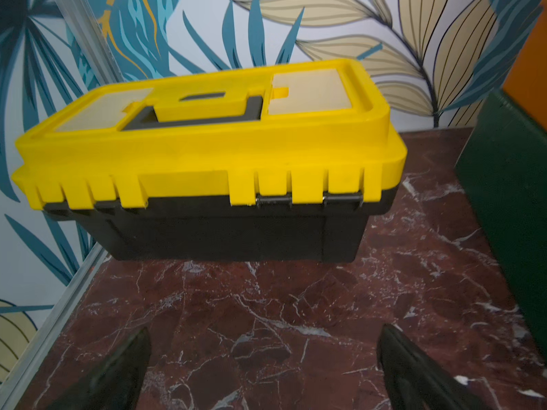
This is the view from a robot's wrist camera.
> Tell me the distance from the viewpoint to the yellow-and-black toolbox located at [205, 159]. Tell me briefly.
Along the camera's viewing axis, the yellow-and-black toolbox located at [205, 159] is 18.6 cm out.
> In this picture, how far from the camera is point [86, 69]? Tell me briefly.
Point [86, 69] lies at roughly 41.2 cm from the camera.
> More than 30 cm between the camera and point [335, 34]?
Yep
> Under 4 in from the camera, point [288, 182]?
Nope
